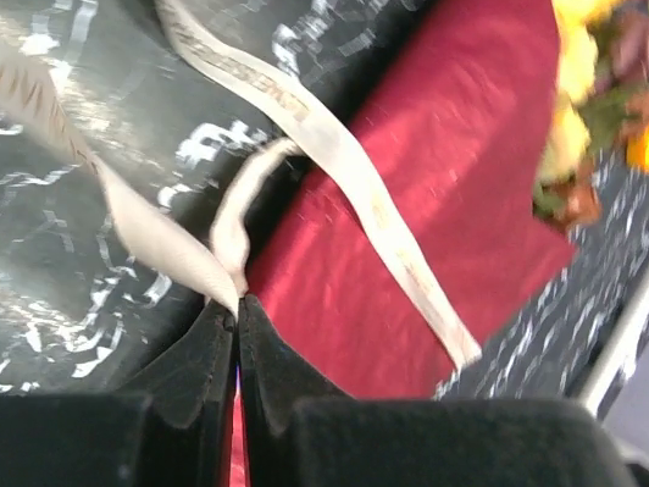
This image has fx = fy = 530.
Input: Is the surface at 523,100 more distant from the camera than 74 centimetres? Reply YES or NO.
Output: NO
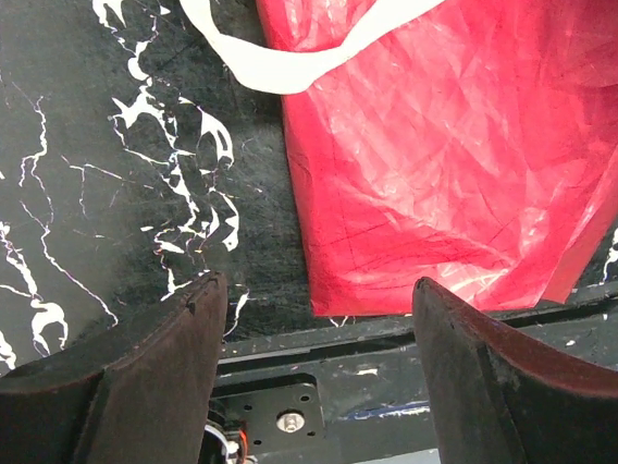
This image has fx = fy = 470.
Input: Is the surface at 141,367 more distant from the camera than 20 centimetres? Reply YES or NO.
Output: NO
